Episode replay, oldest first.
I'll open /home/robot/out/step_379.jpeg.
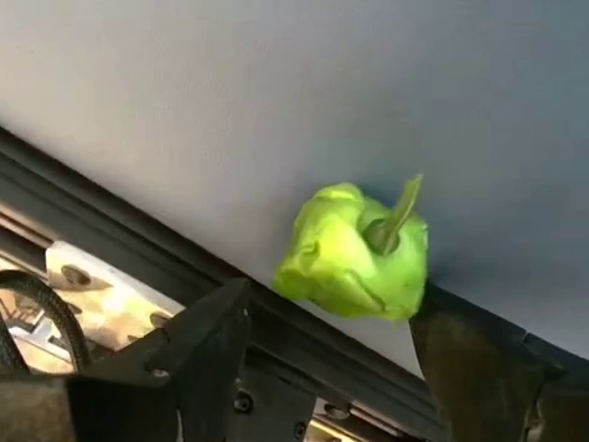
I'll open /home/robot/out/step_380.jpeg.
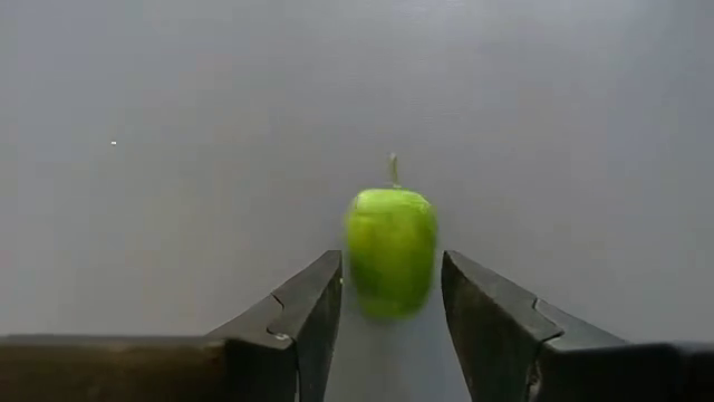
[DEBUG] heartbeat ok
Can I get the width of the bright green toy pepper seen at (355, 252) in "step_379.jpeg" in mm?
approx. 30 mm

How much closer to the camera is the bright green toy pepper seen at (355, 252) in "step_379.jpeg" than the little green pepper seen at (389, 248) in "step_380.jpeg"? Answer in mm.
28 mm

